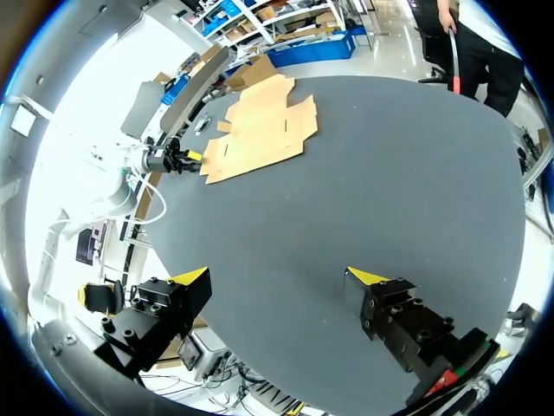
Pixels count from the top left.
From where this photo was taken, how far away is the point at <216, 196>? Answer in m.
0.443
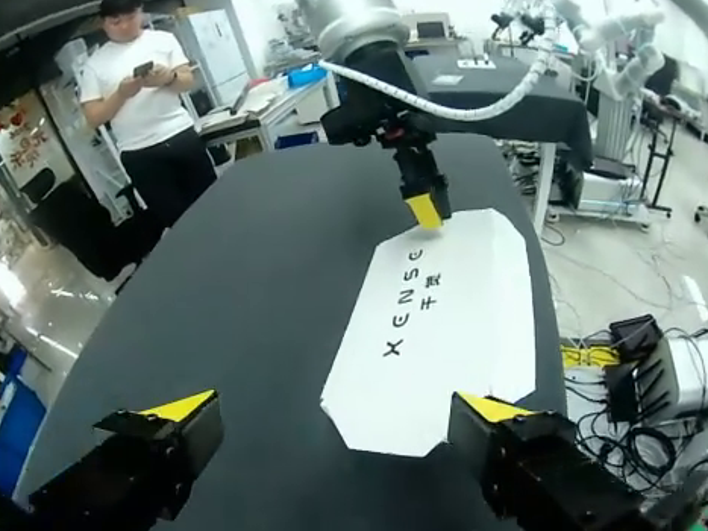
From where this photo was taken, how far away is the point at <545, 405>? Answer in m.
0.236
